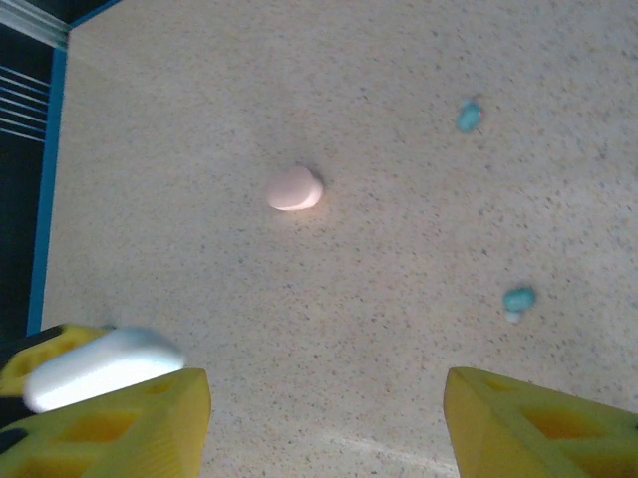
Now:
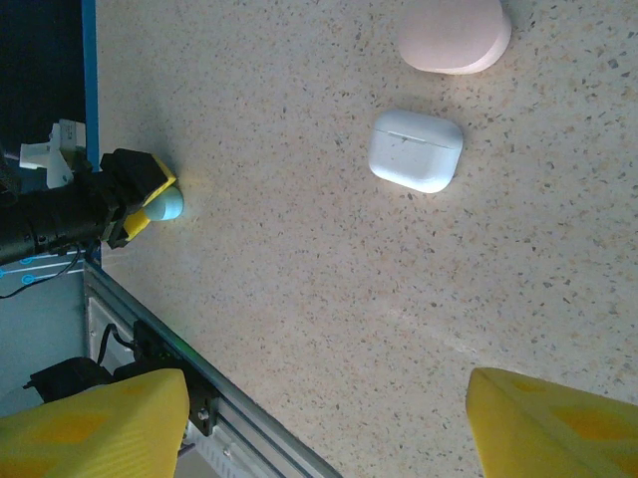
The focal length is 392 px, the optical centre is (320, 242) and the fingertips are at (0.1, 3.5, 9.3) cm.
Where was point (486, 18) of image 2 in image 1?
[305, 180]
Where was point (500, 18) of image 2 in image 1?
[312, 179]
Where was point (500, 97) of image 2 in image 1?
[325, 218]
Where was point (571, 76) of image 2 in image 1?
[355, 203]
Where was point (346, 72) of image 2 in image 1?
[240, 217]
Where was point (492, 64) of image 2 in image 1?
[317, 202]
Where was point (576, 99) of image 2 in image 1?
[360, 213]
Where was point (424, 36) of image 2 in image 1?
[279, 191]
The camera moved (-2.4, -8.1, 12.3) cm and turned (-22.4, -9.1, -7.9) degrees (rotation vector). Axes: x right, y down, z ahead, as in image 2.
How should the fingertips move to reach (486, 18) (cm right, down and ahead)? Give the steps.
Same point in image 1: (305, 180)
Lens distortion: small
Without the rotation = (305, 180) rotated by (22.4, 9.1, 7.9) degrees = (393, 4)
Disparity in x = 393 - 486 = -93 px
Pixels from centre = 393 - 320 = 73 px
Depth = (focal length * move right - pixels from centre * move ahead) / disparity = (392 * (-2.4) - 73 * 12.3) / (-93) = (-940.8 - 897.9) / (-93) = -1838.7 / (-93) = 19.8 cm
Right of the camera ~ 8.5 cm
Down from the camera ~ -11.5 cm
From the fingertips = (right, down, depth) - fingertips = (8.5, -11.5, 19.8) - (0.1, 3.5, 9.3) = (8.4, -15.0, 10.5) cm
Between the fingers? no
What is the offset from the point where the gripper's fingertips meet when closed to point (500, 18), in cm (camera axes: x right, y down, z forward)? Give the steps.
Same point in image 1: (312, 179)
Lens distortion: small
Without the rotation = (312, 179) rotated by (22.4, 9.1, 7.9) degrees = (401, 4)
Disparity in x = 401 - 500 = -99 px
Pixels from centre = 401 - 320 = 81 px
Depth = (focal length * move right - pixels from centre * move ahead) / disparity = (392 * (-2.4) - 81 * 12.3) / (-99) = (-940.8 - 996.3) / (-99) = -1937.1 / (-99) = 19.6 cm
Right of the camera ~ 9.2 cm
Down from the camera ~ -11.4 cm
From the fingertips = (right, down, depth) - fingertips = (9.2, -11.4, 19.6) - (0.1, 3.5, 9.3) = (9.1, -14.9, 10.3) cm
Between the fingers? no
